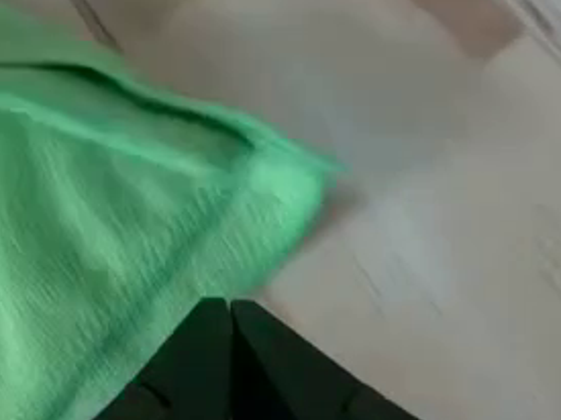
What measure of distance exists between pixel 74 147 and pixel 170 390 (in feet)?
0.35

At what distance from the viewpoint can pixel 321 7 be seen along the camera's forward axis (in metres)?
0.15

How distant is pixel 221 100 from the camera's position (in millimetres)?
157

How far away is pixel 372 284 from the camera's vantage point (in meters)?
0.14

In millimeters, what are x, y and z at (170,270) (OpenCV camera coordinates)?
(-26, 14, 154)

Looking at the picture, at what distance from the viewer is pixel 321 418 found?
0.07 metres

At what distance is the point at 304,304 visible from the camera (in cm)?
14.7

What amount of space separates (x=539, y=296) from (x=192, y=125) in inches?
3.20

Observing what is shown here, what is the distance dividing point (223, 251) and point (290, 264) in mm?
16

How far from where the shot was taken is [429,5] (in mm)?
148

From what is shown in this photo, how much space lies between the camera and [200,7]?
161 millimetres

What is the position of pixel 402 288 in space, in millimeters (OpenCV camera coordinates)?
(25, 16, 143)

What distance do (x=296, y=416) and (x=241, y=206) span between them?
0.09 metres

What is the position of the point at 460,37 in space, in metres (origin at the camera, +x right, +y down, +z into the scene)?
(0.037, -0.036, 0.146)

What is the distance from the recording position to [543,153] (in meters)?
0.14

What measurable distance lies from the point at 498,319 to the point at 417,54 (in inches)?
2.26

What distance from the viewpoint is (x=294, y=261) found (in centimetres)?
14.9

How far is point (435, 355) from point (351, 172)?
42 mm
